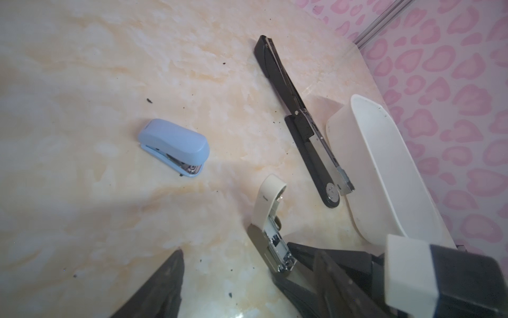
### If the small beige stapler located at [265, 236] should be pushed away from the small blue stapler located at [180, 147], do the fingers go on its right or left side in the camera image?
left

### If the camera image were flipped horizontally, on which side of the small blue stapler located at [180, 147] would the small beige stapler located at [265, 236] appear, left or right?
left

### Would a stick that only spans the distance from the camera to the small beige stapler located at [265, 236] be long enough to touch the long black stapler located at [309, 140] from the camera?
no

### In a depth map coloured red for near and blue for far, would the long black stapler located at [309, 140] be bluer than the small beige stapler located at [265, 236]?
yes

